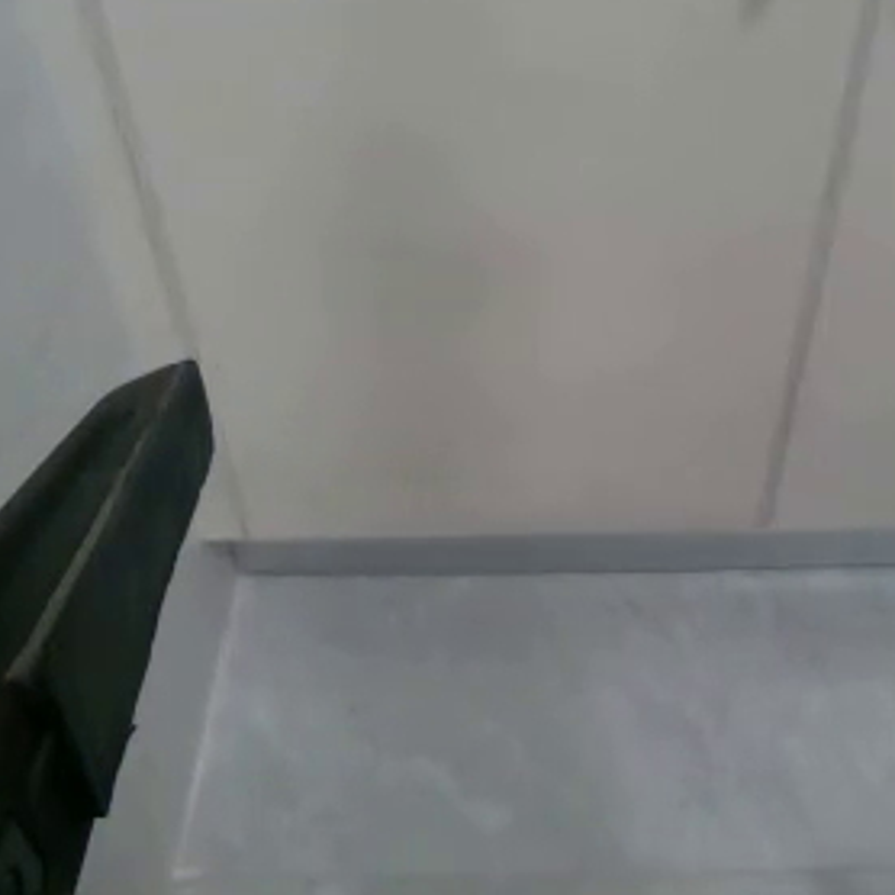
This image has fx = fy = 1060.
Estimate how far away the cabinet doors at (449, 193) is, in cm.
60.6
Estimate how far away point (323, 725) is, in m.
0.817
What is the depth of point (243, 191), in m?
0.600
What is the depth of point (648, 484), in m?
0.768
